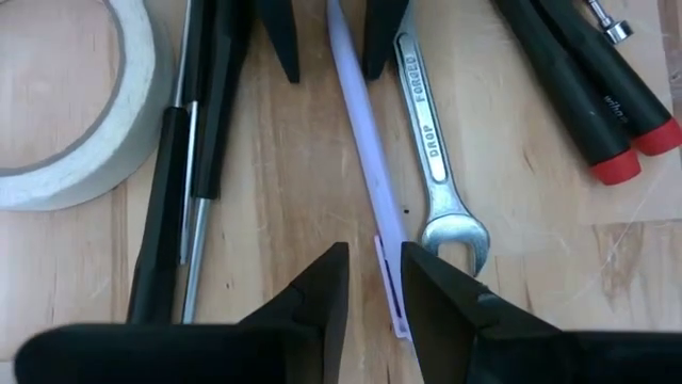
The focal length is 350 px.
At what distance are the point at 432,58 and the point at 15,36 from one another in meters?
0.17

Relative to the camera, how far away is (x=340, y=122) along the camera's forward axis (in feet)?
0.45

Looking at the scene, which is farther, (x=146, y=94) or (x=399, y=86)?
(x=399, y=86)

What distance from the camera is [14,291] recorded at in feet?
0.41

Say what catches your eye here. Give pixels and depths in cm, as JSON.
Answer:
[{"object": "wrench", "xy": [433, 127], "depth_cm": 13.3}, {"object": "strip", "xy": [370, 160], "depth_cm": 13.1}]

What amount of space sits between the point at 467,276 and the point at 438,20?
11.0 centimetres

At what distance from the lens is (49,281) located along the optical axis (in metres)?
0.13

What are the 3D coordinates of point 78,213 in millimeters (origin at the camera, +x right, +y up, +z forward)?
(-100, -8, 129)

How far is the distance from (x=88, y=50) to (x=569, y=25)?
7.49 inches

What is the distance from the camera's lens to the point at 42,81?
133 millimetres

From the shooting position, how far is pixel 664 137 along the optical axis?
0.13m

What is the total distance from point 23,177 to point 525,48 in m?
0.19

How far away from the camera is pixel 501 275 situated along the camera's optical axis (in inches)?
5.24

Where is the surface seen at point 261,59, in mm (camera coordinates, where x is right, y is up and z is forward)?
(-33, 54, 138)

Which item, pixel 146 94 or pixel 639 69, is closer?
pixel 146 94

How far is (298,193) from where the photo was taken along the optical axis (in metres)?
0.13

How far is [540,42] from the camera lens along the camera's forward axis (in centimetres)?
13.4
